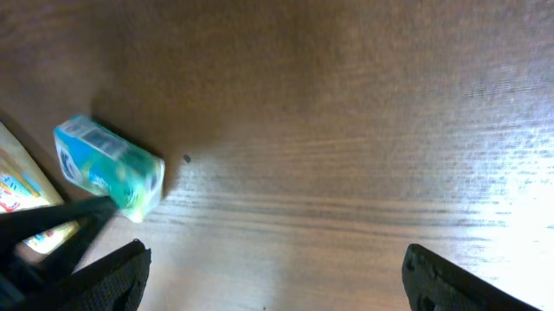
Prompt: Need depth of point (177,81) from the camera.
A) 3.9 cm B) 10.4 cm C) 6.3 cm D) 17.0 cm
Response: D)

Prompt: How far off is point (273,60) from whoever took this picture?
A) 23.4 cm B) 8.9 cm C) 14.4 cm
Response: C)

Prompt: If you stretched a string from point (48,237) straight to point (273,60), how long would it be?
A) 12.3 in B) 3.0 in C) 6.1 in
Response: A)

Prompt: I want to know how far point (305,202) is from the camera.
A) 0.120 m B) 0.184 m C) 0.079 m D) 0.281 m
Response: B)

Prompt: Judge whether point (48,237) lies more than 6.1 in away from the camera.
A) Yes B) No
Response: A)

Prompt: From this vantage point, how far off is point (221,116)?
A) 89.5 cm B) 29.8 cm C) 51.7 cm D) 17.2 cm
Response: D)

